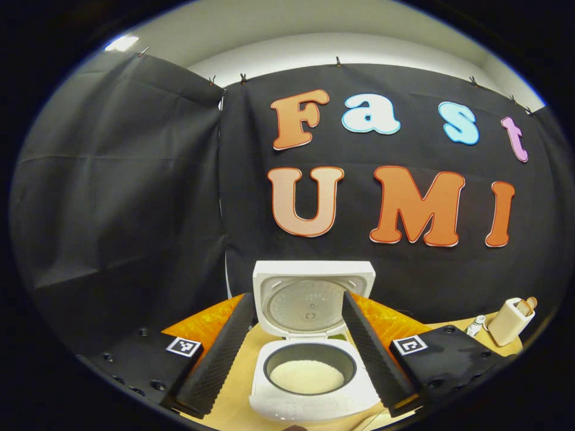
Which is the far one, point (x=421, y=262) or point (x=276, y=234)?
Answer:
point (x=276, y=234)
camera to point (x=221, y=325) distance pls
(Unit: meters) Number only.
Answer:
0.093
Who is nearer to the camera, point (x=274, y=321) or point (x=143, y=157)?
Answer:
point (x=274, y=321)
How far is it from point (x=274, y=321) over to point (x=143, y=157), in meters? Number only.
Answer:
0.768
